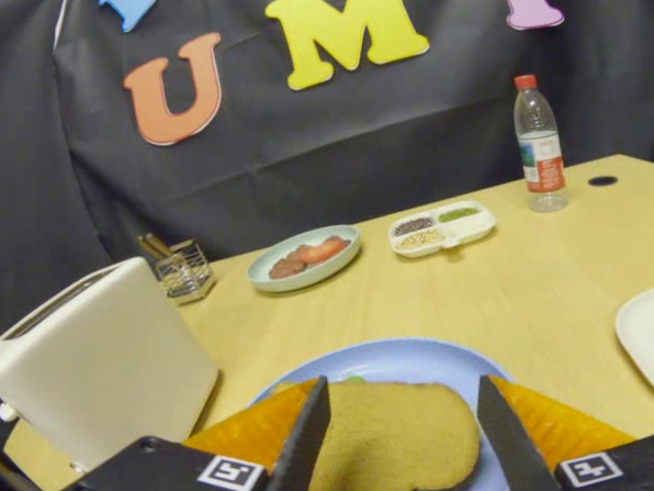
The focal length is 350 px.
**Which object has the greater depth, the divided tray near <442, 227> or the brown bread slice near <390, 439>?**
the divided tray

**Need depth of the surface at <277, 215> from the camera. Measure in cm.**
about 90.2 centimeters

**Estimate the camera's range to the small dish near <304, 258>. Measure in cm.**
about 59.6 centimeters

**What's the camera's distance to the surface at <421, 197>? Measure in cm.**
about 82.2 centimeters

